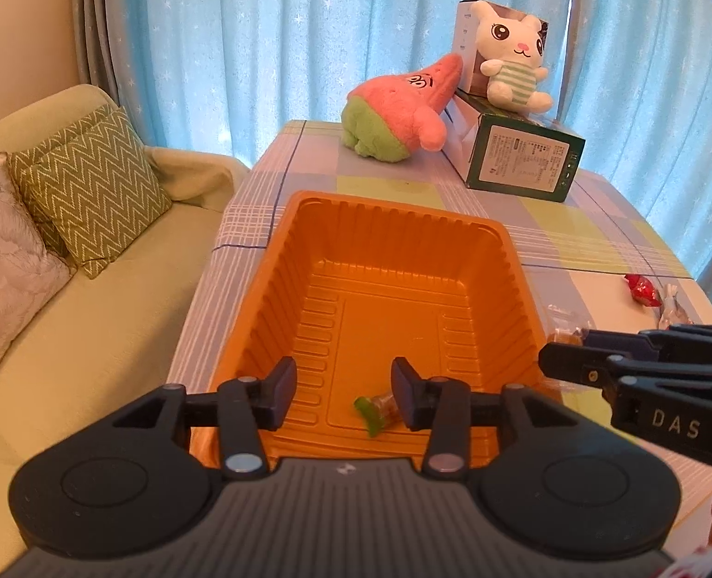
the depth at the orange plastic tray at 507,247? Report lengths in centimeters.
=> 30.0cm.
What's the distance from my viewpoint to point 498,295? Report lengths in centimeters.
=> 28.7cm.
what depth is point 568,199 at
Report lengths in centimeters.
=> 54.3cm.
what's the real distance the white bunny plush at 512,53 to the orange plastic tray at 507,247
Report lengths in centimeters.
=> 33.7cm.
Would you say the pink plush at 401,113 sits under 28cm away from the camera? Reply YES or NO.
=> NO.
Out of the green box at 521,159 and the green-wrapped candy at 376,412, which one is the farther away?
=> The green box.
